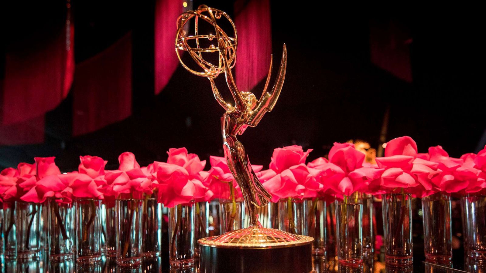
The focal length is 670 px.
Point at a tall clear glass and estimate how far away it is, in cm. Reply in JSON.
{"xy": [349, 229], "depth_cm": 114.0}
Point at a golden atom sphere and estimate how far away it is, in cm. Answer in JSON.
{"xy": [198, 38], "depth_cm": 102.5}
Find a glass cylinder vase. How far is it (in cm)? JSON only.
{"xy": [397, 229], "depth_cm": 112.2}
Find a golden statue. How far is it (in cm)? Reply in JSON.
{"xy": [241, 100], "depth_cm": 97.6}
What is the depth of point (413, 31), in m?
1.605
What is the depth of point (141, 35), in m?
1.694
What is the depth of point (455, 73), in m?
1.554
